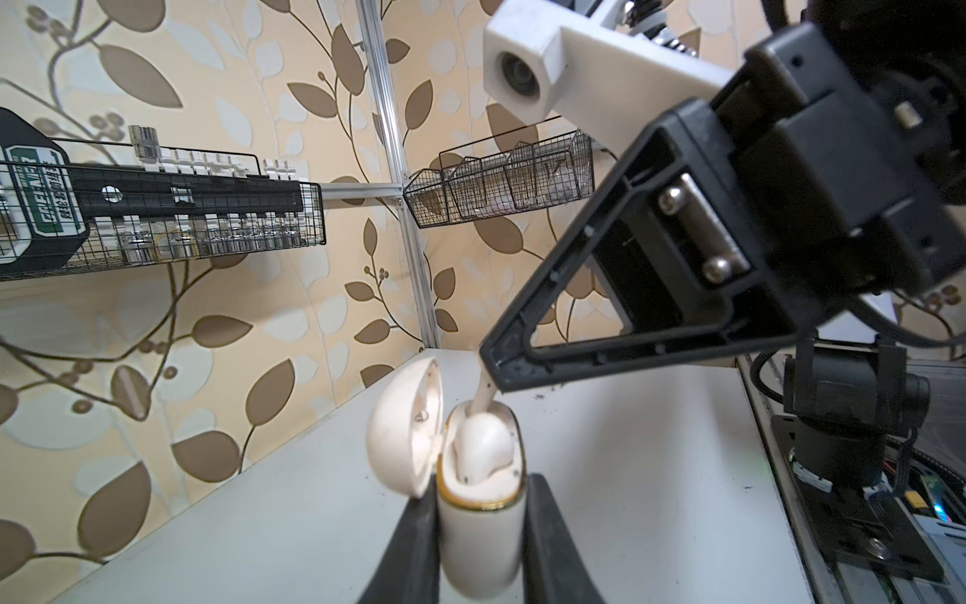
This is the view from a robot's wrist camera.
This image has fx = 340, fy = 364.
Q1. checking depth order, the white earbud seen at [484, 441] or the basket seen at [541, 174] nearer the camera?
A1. the white earbud

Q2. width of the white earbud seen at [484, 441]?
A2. 0.014 m

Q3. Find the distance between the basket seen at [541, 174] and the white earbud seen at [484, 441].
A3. 0.655 m

